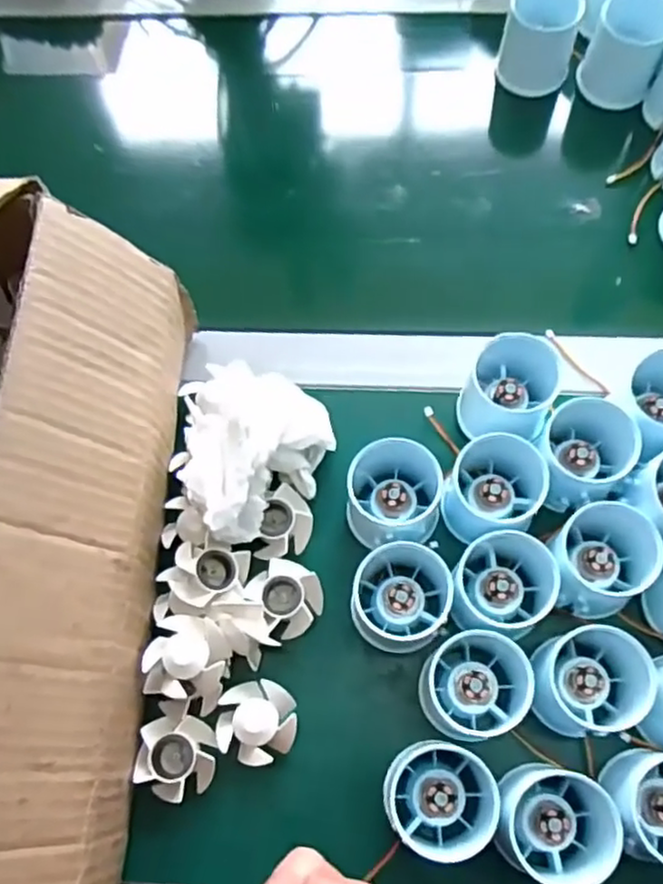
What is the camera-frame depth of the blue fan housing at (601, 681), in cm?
35.9
